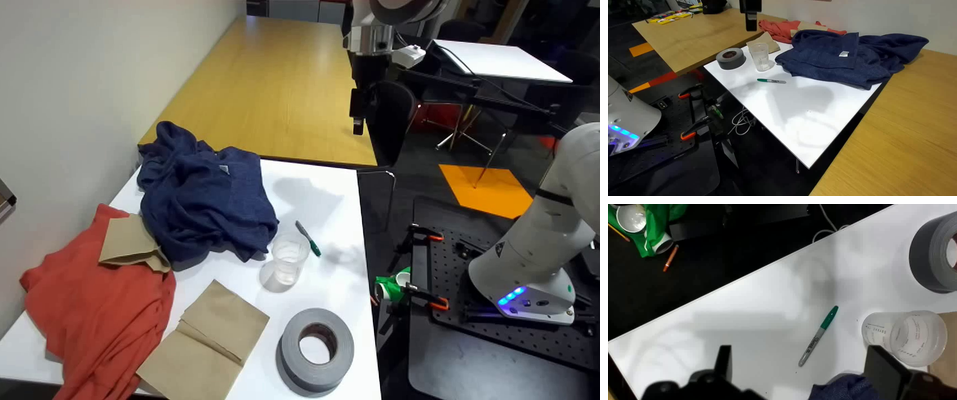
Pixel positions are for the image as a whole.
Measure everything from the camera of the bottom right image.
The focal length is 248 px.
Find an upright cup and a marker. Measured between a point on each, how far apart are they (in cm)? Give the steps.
Upright cup: pixel (904, 337), depth ≈ 45.8 cm
Marker: pixel (818, 337), depth ≈ 46.8 cm
Difference across the image ≈ 15.6 cm
Depth difference = 46.8 − 45.8 = 1.0 cm
Total distance = √(difference across the image² + depth difference²) = √(15.6² + 1.0²) = 15.6 cm
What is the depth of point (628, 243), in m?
1.103
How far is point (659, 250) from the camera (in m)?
1.080
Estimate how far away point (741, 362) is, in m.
0.468
